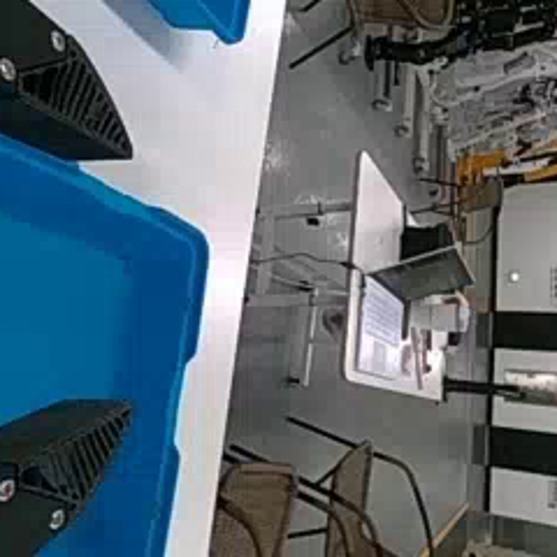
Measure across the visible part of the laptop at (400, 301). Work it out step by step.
True size: about 33.8 cm
Edge pixels: (358, 356), (443, 248)
Size in pixels = sqrt((443 - 358)^2 + (356 - 248)^2) = 137 px
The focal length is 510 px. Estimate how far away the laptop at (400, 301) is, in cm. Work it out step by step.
Depth = focal length * true size / size in pixels = 510 * 33.8 / 137 = 125.8 cm
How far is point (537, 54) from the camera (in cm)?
479.1
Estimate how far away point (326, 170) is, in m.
2.829
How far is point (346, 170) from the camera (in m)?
3.119
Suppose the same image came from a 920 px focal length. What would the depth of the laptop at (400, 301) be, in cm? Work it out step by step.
Depth = focal length * true size / size in pixels = 920 * 33.8 / 137 = 227.0 cm
